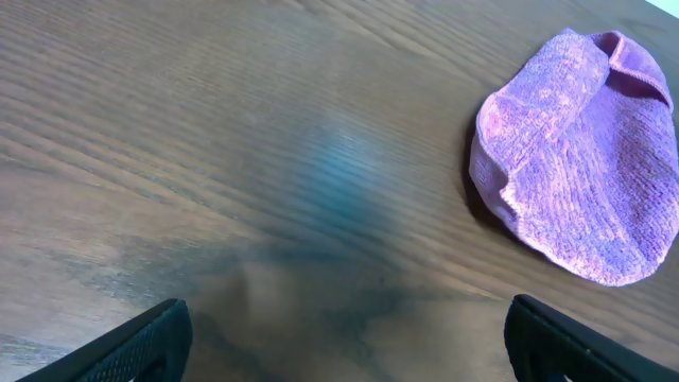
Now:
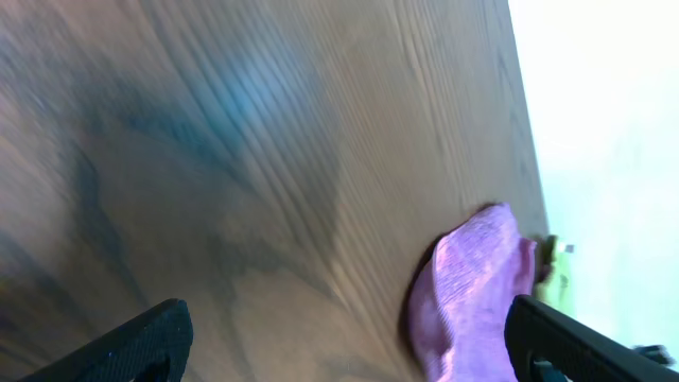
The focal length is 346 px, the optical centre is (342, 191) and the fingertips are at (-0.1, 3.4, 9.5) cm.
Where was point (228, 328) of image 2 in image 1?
[383, 379]
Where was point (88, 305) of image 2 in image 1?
out of view
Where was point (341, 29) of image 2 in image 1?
[321, 81]
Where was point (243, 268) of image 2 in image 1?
[364, 323]
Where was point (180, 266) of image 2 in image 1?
[311, 352]
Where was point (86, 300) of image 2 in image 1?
out of view
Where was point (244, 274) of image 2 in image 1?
[367, 327]
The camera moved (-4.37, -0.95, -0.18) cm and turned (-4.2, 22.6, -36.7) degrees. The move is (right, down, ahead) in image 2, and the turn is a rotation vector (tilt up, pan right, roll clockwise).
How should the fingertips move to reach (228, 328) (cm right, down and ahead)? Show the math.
In image 1: (383, 379)
Lens distortion: small
Without the rotation = (383, 379) rotated by (4.2, -22.6, 36.7) degrees = (131, 307)
Disparity in x = 131 − 228 = -97 px
Pixels from centre = 131 − 342 = -211 px
Depth = (focal length × move right − pixels from centre × move ahead) / disparity = (346 × (-4.37) − (-211) × (-0.18)) / (-97) = (-1512.02 − 37.98) / (-97) = -1550 / (-97) = 16.0 cm
Right of the camera = (x − centre x) × depth / focal length = (228 − 342) × 16.0 / 346 = -5.3 cm
Down from the camera = (y − centre y) × depth / focal length = (328 − 191) × 16.0 / 346 = 6.3 cm
From the fingertips = (right, down, depth) − fingertips = (-5.3, 6.3, 16.0) − (-0.1, 3.4, 9.5) = (-5.2, 2.9, 6.5) cm
Between the fingers? no
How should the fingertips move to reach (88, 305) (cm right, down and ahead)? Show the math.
In image 1: out of view, so can't triangulate
Estimated depth ≈ 11.8 cm
Right of the camera = (x − centre x) × depth / focal length = (88 − 342) × 11.8 / 346 = -8.7 cm
Down from the camera = (y − centre y) × depth / focal length = (305 − 191) × 11.8 / 346 = 3.9 cm
From the fingertips = (right, down, depth) − fingertips = (-8.7, 3.9, 11.8) − (-0.1, 3.4, 9.5) = (-8.6, 0.5, 2.3) cm
Between the fingers? no
